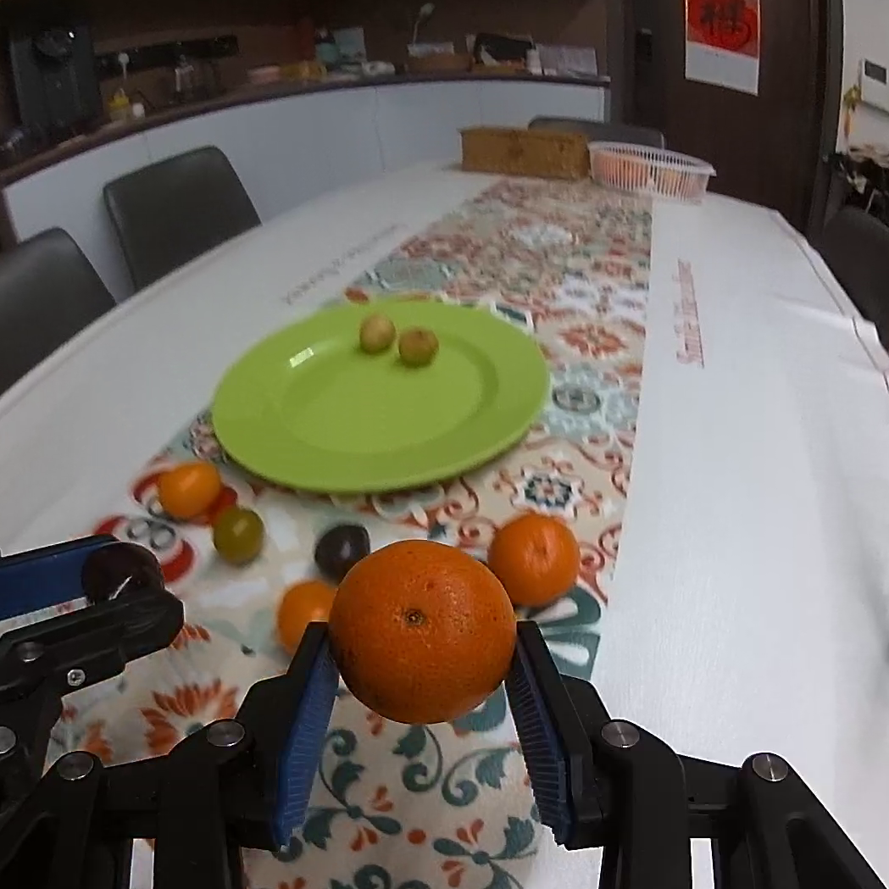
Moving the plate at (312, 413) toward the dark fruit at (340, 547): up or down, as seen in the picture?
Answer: down
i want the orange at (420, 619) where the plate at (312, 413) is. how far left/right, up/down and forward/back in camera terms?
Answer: 70 mm left; 75 mm up; 232 mm forward
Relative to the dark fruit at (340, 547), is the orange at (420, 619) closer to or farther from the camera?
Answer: closer
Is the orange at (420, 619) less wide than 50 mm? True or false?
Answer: true
